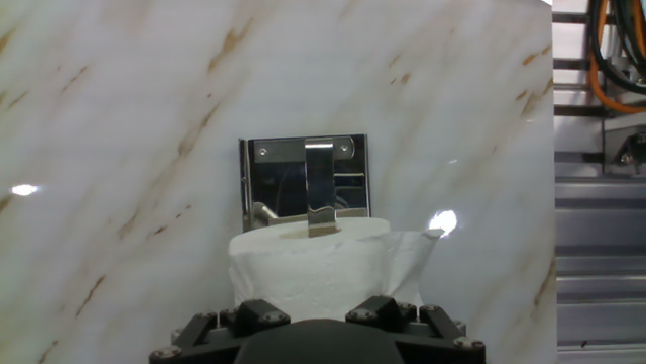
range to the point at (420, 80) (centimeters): 37.5
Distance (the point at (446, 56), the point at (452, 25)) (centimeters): 2.6
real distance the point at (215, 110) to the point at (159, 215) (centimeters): 9.1
